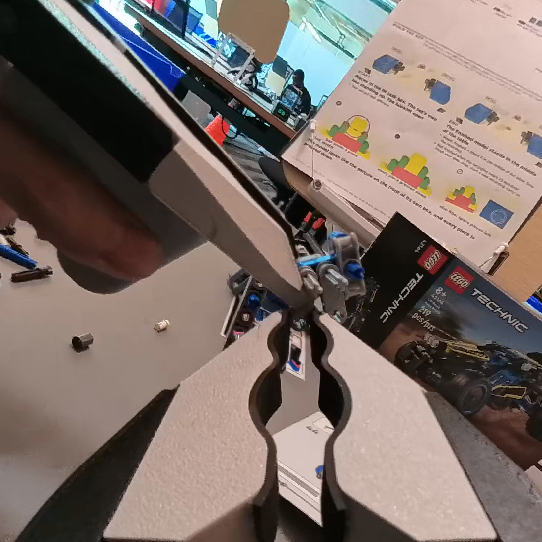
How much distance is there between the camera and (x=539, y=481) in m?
0.403

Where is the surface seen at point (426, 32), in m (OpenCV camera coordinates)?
(0.200, -0.288, 0.562)

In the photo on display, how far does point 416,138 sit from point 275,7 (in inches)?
66.48

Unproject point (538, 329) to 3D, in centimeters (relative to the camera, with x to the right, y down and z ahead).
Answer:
(23.7, 5.4, 33.3)

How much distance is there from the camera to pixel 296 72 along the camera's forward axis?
4995 mm

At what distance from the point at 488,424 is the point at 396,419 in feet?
1.152

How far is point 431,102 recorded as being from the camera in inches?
20.76

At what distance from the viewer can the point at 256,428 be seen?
0.080m

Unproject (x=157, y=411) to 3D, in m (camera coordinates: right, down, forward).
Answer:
(-0.025, 0.032, 0.086)

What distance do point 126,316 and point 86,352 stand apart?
50 mm

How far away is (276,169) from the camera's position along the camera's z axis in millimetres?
3019

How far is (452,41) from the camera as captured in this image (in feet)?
1.814

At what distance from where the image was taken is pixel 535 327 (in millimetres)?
334

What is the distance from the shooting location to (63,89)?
0.334ft

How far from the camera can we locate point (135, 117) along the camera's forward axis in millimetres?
106
